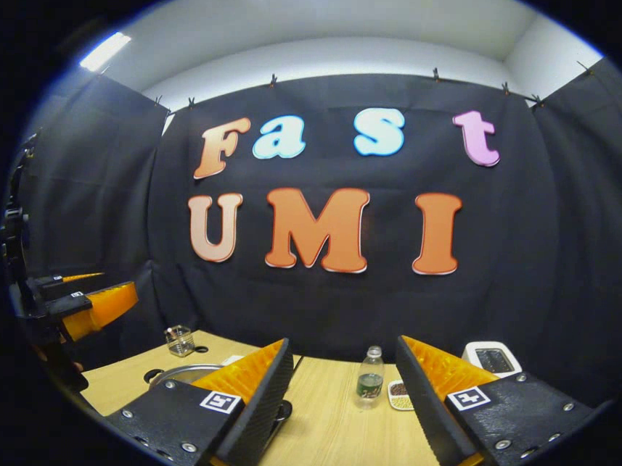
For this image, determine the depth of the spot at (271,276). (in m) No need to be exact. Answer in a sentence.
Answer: The range from the camera to the spot at (271,276) is 0.83 m.
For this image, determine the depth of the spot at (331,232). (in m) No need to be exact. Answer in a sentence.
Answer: The range from the camera to the spot at (331,232) is 0.78 m.
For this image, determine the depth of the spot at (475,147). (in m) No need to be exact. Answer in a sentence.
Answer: The range from the camera to the spot at (475,147) is 0.64 m.
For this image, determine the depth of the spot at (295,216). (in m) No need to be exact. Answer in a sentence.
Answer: The range from the camera to the spot at (295,216) is 0.80 m.
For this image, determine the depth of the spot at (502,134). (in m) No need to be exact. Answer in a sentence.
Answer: The range from the camera to the spot at (502,134) is 0.59 m.
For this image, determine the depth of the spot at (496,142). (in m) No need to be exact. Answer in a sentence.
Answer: The range from the camera to the spot at (496,142) is 0.61 m.
